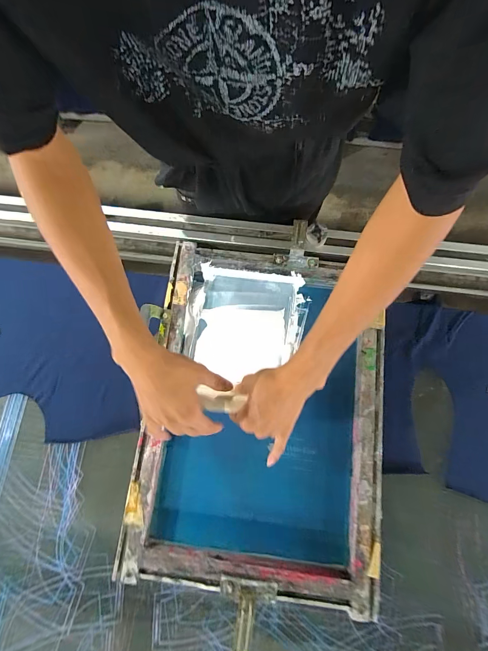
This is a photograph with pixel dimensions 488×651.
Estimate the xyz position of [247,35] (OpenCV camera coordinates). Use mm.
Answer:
(3, -226, 232)

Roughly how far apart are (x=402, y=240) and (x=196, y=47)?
0.24 m

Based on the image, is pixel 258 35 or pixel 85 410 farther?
pixel 85 410

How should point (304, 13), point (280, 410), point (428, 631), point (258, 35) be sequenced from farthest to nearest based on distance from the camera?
point (428, 631), point (280, 410), point (258, 35), point (304, 13)

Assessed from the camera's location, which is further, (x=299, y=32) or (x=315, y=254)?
(x=315, y=254)

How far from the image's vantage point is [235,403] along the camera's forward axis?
0.41 meters

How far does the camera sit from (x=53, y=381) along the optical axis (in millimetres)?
541

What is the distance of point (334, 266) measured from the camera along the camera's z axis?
0.55 metres

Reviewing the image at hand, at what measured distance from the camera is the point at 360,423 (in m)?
0.50

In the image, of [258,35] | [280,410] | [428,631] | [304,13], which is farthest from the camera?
[428,631]

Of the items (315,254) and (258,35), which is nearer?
(258,35)

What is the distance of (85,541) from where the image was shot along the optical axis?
483 mm

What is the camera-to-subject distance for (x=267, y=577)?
0.45 metres

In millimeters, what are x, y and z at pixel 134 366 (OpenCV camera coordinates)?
(-123, 46, 334)

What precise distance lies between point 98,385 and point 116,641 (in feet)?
1.28

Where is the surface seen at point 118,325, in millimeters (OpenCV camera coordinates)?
(-138, 0, 328)

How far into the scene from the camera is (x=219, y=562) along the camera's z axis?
1.493 ft

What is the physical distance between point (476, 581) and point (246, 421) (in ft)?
1.55

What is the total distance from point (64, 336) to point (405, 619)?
750mm

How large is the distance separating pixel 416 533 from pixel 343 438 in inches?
7.72

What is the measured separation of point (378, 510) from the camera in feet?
1.54

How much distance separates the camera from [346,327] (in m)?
0.32

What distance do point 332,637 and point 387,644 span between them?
8.5 centimetres
